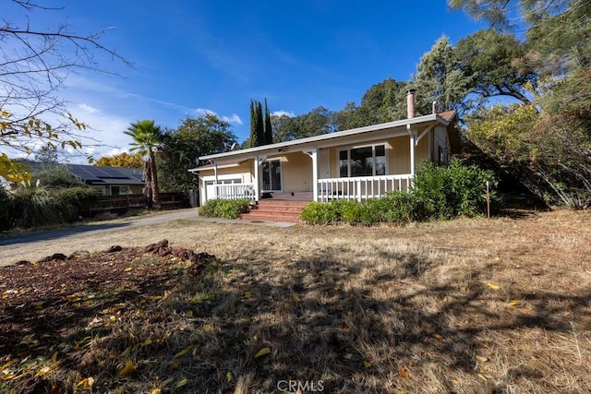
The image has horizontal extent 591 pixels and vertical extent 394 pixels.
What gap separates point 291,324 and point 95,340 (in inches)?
60.4

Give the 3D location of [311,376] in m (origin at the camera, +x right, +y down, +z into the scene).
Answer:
(0.10, 1.15, 1.74)

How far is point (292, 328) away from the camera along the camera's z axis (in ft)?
7.57

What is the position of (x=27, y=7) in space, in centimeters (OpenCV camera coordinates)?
(-190, -134, 193)

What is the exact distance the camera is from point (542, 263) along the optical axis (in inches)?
141

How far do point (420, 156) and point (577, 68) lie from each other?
597 centimetres

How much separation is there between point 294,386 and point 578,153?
359 inches

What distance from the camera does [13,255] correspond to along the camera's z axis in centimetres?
650

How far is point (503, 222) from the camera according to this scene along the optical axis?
6512mm

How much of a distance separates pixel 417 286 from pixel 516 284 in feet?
3.39

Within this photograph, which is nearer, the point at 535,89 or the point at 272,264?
the point at 272,264

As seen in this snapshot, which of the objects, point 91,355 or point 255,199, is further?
point 255,199

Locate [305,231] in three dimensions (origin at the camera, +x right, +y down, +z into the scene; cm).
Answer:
(26, 93, 739)

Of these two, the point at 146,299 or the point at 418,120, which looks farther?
the point at 418,120

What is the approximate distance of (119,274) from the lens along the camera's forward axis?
3668 mm

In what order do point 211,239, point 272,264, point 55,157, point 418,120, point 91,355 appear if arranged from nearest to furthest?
point 91,355 < point 55,157 < point 272,264 < point 211,239 < point 418,120

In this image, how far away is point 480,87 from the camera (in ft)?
70.8

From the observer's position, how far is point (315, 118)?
4125 cm

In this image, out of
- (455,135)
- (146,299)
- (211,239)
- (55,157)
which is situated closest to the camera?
(55,157)

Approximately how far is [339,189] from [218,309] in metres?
8.69

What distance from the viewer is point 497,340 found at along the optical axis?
79.6 inches

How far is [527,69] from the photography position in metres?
6.92

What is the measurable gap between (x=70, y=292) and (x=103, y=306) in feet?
2.42
